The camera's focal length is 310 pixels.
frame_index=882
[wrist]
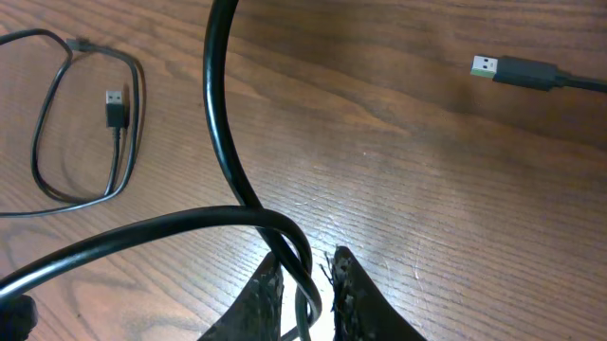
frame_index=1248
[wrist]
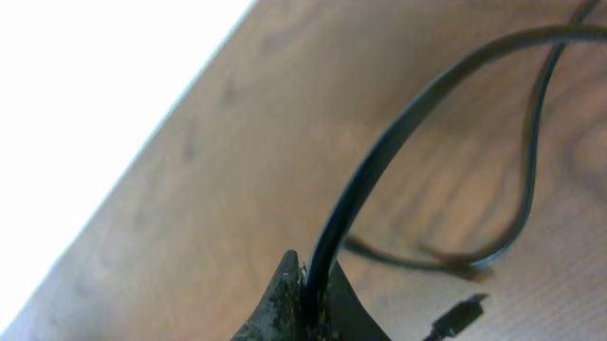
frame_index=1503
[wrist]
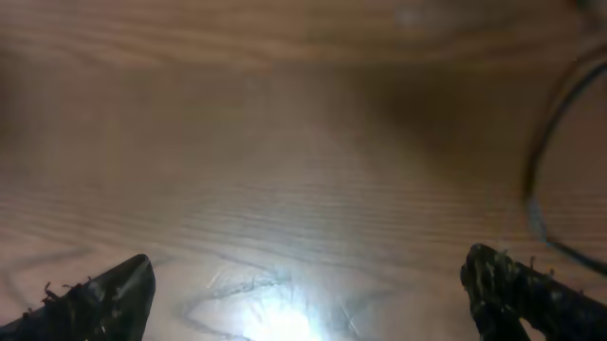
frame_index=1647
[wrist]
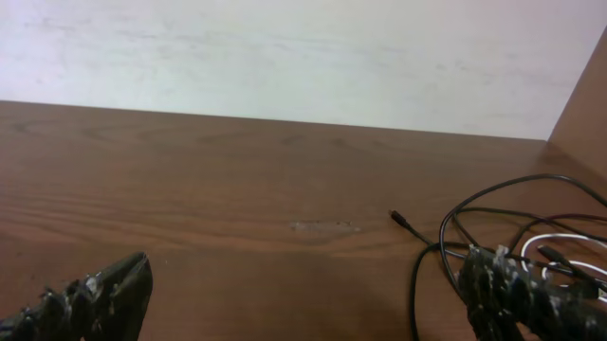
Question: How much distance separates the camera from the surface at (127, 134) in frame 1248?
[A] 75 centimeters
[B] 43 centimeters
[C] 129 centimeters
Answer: B

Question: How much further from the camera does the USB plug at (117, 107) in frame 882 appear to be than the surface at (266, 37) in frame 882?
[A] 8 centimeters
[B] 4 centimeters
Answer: B

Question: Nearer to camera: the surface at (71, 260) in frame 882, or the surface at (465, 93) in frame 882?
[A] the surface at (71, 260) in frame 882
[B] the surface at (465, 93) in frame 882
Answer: A

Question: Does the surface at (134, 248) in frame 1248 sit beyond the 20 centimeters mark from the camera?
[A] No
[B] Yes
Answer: B

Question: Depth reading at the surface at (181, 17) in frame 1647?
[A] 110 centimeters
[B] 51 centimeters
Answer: B

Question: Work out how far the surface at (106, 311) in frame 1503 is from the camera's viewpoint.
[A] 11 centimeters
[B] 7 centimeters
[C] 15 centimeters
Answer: B

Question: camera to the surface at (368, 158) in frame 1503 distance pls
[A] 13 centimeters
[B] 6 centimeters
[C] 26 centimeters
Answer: C

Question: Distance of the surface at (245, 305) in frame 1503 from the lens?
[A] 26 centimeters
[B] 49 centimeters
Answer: A

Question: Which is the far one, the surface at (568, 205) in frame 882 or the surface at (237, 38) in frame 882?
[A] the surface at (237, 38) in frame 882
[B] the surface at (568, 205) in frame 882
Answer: A

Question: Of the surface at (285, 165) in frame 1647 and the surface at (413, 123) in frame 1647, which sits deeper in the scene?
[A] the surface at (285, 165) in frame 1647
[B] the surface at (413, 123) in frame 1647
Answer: B

